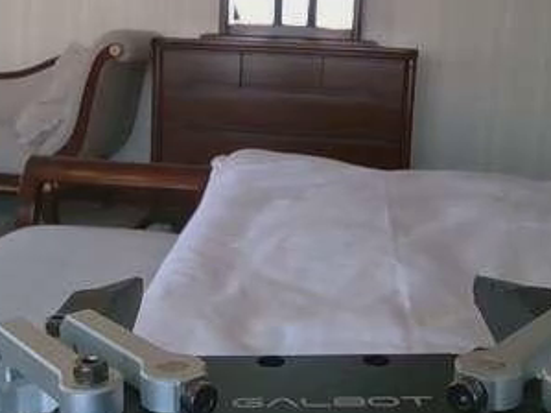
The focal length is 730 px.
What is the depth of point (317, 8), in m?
3.498
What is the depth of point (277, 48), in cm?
309.0
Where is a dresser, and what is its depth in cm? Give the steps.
Pixel: (227, 93)
Opposite edges: (154, 99), (412, 105)
Apparent span = √((412 − 154)² + (105 − 99)²) = 258 px
True span ≈ 110.2 cm
Depth = focal length × true span ÷ apparent span = 730 × 110.2 ÷ 258 = 311.8 cm
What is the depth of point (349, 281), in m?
0.845
